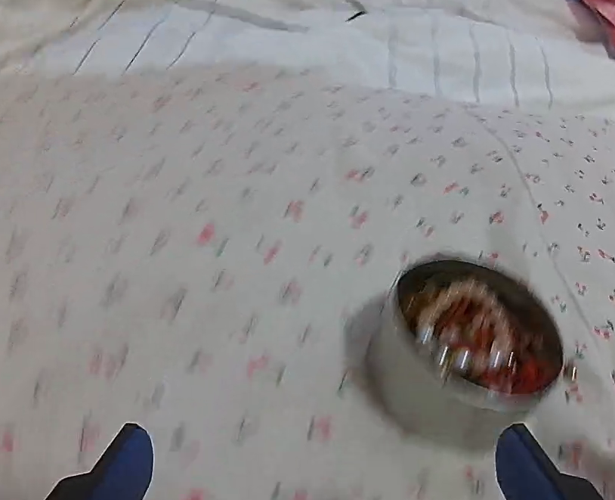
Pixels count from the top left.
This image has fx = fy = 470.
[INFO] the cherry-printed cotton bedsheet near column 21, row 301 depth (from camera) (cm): 21
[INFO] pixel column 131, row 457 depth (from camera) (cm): 10
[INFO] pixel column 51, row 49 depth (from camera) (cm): 46
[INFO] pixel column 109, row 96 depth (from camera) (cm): 40
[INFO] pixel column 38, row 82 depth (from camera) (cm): 41
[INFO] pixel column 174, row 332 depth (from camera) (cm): 22
